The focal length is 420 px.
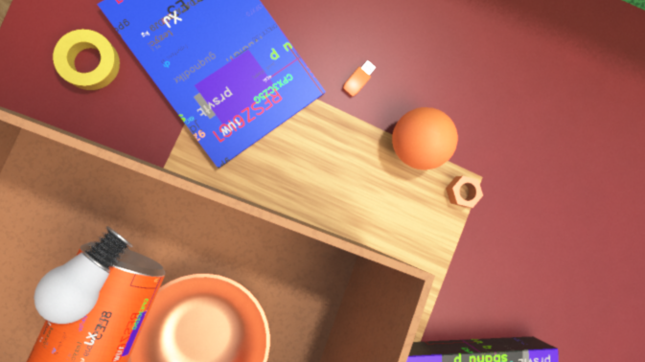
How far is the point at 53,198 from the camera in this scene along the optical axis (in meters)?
0.41

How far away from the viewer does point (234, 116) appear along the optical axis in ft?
1.44

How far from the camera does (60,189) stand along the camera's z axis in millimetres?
412

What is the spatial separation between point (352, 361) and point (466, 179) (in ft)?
0.76

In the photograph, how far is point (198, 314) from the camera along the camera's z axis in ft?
1.41

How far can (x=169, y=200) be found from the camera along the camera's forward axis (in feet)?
1.42

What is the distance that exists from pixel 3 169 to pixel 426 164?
0.42 metres

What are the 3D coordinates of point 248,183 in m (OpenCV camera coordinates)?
(-0.080, 0.002, 0.450)

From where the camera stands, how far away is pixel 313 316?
45.7cm

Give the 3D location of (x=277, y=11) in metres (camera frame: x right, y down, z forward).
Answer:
(-0.051, -0.189, 0.461)

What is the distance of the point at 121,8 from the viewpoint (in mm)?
418

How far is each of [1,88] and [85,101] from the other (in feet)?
0.27

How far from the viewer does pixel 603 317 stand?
527mm

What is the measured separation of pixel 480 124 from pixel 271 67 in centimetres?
25.3

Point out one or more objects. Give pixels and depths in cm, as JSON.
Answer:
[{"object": "ball", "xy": [425, 138], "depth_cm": 42.1}, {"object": "nut", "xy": [472, 189], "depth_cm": 49.0}, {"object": "bulb", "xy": [79, 281], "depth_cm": 29.6}]
